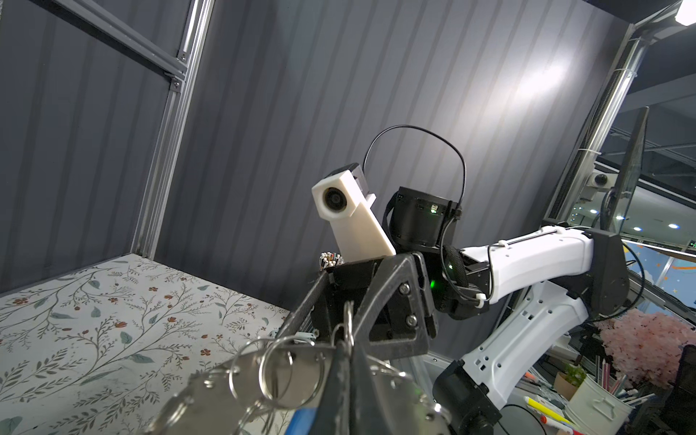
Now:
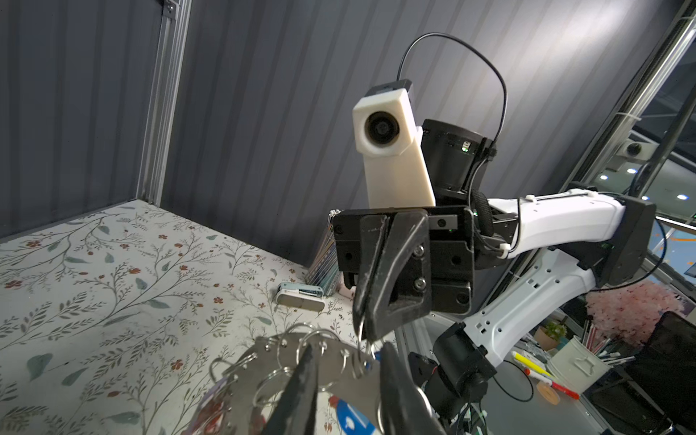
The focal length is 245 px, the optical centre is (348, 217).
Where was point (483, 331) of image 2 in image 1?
[482, 367]
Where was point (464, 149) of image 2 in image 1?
moved
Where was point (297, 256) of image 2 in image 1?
[290, 303]
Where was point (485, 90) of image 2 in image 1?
[457, 135]
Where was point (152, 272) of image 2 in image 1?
[139, 325]
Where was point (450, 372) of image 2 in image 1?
[451, 416]
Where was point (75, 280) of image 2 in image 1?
[57, 336]
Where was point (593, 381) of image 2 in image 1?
[617, 427]
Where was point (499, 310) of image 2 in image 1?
[497, 344]
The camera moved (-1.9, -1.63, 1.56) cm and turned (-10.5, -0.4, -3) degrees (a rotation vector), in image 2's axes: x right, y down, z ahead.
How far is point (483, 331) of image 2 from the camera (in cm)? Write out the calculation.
Same point in image 1: (482, 367)
Lens distortion: small, but non-square pixels can throw off triangulation
Estimated depth ≈ 40.0 cm
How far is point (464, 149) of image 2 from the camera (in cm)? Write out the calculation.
Same point in image 1: it moved, so can't triangulate
Estimated depth ≈ 22.7 cm
